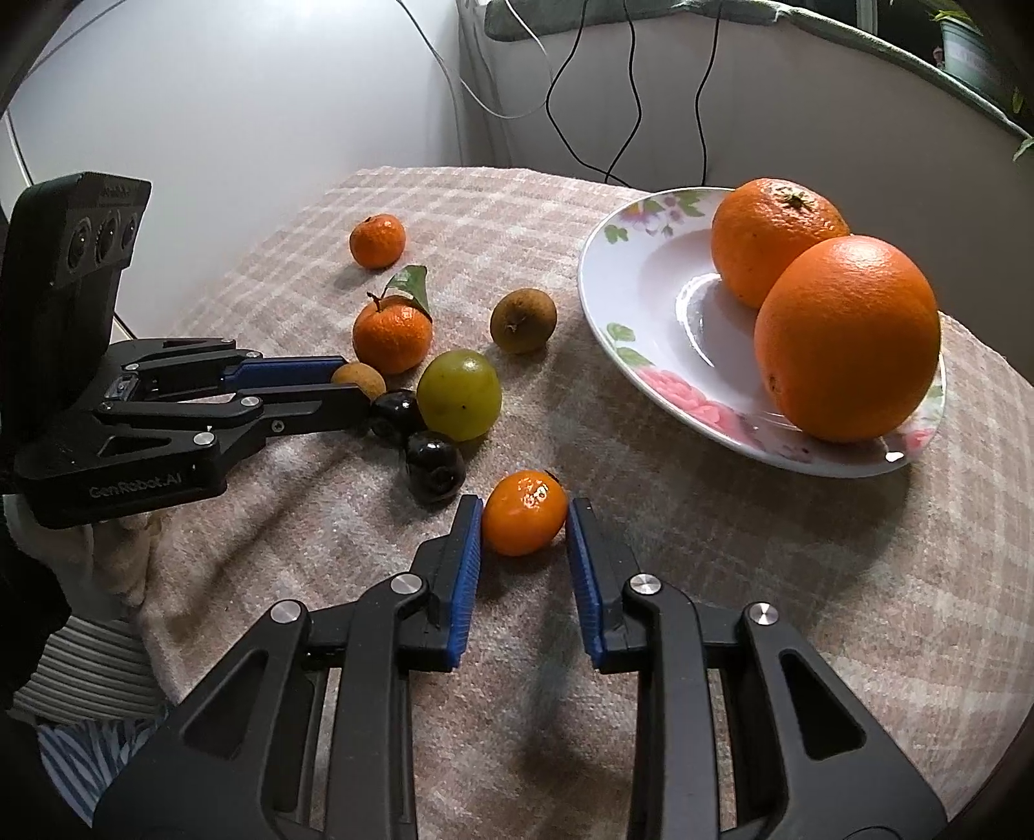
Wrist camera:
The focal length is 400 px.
- Say which is nearer to the lens: the brown fruit seen at 522,325 or the tiny orange fruit seen at 379,237. Use a full sentence.
- Of the brown fruit seen at 522,325 and the tiny orange fruit seen at 379,237, the camera is closer to the brown fruit.
- Edge to edge, how wide is the brown fruit seen at 522,325? Use a full sentence.
- The real width of the brown fruit seen at 522,325 is roughly 2.8 centimetres.
- distance camera the small orange fruit seen at 525,508
Use a full sentence.
- From the look of it, the small orange fruit seen at 525,508 is 11.3 centimetres from the camera.
- How broad is the small orange fruit seen at 525,508? Use a full sentence.
- Measured across, the small orange fruit seen at 525,508 comes to 2.9 centimetres.
